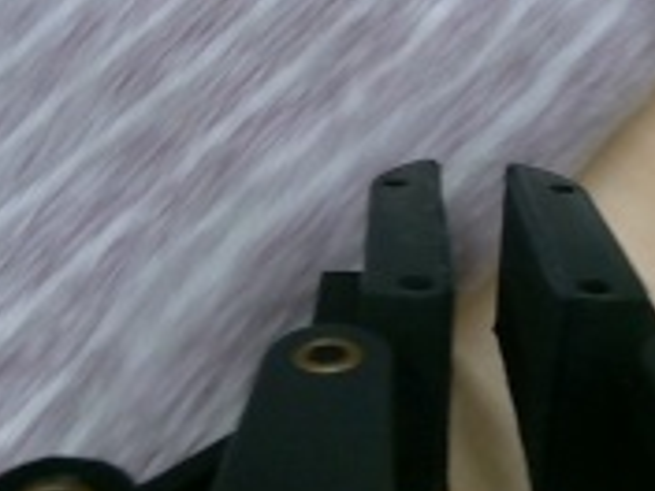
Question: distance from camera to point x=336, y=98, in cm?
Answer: The depth is 14.2 centimeters.

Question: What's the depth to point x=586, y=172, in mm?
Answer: Close to 132 millimeters.

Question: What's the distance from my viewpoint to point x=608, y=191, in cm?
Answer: That's 13.3 centimeters.

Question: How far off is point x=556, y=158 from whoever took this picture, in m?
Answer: Approximately 0.129 meters.

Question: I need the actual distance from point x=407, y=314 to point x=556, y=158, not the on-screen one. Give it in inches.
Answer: Around 2.5 inches, point to point.

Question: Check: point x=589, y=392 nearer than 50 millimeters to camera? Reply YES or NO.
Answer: NO.

